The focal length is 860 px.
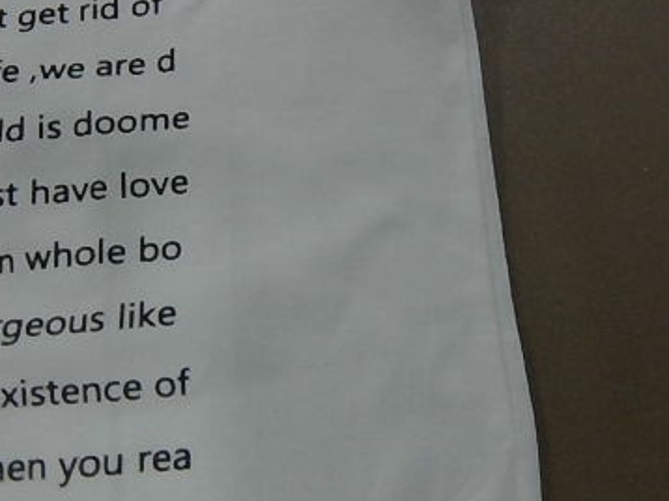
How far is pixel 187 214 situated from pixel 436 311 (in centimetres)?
8.8

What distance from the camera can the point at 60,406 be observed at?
27.8 cm

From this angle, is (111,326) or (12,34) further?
(12,34)

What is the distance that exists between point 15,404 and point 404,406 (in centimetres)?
12.2

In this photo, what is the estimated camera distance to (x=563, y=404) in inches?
10.61

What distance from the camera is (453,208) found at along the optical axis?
0.28m

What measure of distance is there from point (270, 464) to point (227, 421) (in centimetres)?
1.9

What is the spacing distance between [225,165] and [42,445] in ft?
0.35

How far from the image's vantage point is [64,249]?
0.940 ft

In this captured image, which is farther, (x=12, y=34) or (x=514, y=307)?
(x=12, y=34)

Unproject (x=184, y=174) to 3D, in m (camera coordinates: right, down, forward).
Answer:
(-0.051, -0.026, 0.291)

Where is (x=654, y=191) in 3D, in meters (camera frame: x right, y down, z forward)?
(0.104, -0.019, 0.279)

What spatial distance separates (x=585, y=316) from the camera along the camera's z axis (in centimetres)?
27.4

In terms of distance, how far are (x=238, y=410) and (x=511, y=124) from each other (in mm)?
129

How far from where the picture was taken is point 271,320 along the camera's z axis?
0.28 meters

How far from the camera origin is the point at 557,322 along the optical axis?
0.899 ft

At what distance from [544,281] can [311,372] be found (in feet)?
0.26

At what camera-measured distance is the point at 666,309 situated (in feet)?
0.89

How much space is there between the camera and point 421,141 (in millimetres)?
287

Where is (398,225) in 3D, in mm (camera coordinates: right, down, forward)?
(21, -8, 282)
